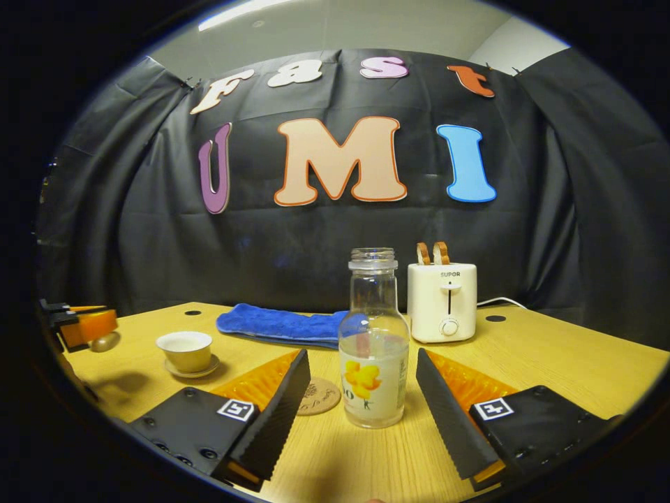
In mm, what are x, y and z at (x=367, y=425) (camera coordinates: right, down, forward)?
(27, 227, 179)

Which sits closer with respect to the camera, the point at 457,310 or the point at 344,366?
the point at 344,366

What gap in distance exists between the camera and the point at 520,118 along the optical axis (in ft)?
1.860

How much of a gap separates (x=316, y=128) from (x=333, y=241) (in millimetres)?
479

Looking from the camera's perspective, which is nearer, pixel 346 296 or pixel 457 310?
pixel 457 310

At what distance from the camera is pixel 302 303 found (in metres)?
0.734

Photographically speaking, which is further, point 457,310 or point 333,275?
point 333,275

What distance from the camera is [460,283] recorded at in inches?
15.75

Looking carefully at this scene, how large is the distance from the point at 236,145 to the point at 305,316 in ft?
2.551

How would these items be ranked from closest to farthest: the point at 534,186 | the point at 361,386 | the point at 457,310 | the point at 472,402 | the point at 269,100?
1. the point at 472,402
2. the point at 361,386
3. the point at 457,310
4. the point at 534,186
5. the point at 269,100

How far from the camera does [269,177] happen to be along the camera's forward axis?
2.362 feet

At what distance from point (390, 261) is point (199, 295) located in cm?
89.5

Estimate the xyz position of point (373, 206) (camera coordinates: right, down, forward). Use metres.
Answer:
(0.119, -0.163, 0.683)

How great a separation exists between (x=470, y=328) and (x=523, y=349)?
14.1 centimetres

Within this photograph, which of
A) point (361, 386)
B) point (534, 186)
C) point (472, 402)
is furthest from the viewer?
point (534, 186)

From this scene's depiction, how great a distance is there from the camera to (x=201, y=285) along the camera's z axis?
793mm

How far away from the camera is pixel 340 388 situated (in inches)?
11.20

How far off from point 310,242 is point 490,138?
837 mm

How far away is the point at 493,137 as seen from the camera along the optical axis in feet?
1.986

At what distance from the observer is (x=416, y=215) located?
0.663 meters

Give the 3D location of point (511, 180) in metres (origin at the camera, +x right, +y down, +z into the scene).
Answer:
(0.649, -0.315, 0.595)

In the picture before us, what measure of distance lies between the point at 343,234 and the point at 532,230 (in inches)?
28.06

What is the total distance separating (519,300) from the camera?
59.2cm
